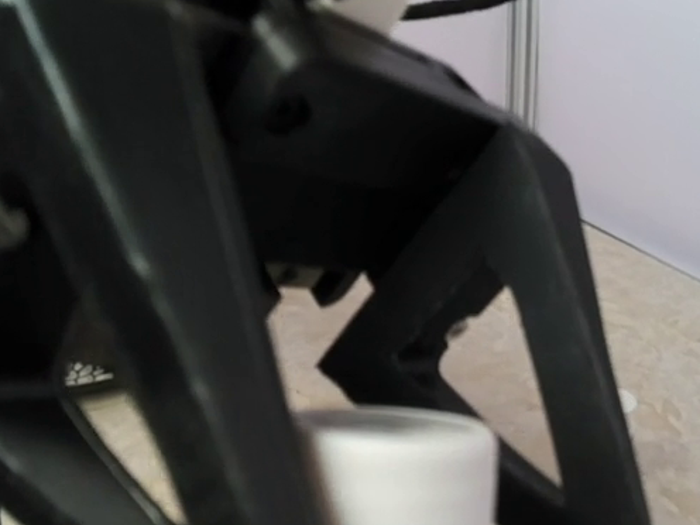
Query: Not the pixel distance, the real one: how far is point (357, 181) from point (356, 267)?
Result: A string stretched from point (357, 181) to point (356, 267) would measure 3.5 cm.
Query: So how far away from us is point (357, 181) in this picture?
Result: Point (357, 181) is at a depth of 12.3 cm.
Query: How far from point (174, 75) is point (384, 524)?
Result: Point (384, 524) and point (174, 75) sit about 5.1 cm from each other.
